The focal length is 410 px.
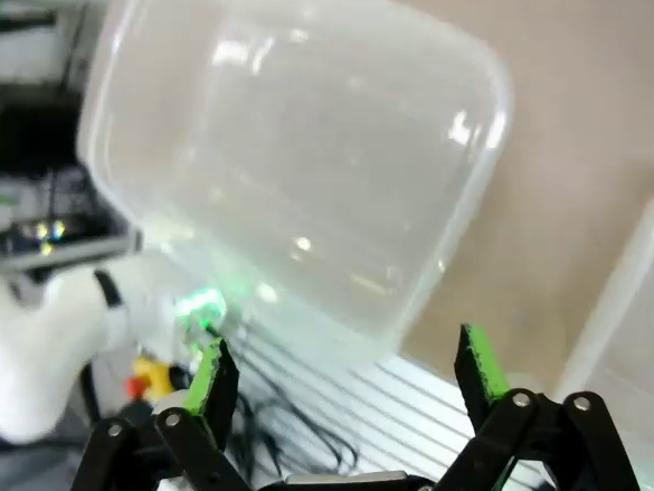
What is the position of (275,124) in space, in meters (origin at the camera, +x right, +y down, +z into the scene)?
(-0.049, -0.115, 0.374)

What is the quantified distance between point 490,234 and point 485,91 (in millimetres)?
109

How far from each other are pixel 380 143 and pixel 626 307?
0.235 meters

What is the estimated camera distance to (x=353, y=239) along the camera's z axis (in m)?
0.346

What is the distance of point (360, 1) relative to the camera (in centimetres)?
31.4

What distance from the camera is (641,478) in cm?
23.6

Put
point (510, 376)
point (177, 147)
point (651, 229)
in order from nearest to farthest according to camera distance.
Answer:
1. point (651, 229)
2. point (510, 376)
3. point (177, 147)

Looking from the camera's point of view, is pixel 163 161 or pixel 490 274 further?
pixel 163 161

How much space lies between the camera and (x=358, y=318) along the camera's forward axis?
1.159 ft

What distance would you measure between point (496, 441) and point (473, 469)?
0.010 m

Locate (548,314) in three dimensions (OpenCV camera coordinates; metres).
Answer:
(0.166, 0.052, 0.271)

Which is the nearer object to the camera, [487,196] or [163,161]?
[487,196]

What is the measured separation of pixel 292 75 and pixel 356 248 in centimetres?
17.3

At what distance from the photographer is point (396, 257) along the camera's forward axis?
12.92 inches

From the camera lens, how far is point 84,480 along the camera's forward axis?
0.070m

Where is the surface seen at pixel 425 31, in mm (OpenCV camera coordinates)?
(79, -174, 292)

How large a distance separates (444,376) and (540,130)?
0.694 ft

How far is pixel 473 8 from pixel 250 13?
22.8 cm

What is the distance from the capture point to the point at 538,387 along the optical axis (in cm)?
27.9

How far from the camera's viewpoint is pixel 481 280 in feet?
0.970

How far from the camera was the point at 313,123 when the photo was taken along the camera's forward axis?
352 millimetres

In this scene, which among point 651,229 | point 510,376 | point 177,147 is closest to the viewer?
point 651,229
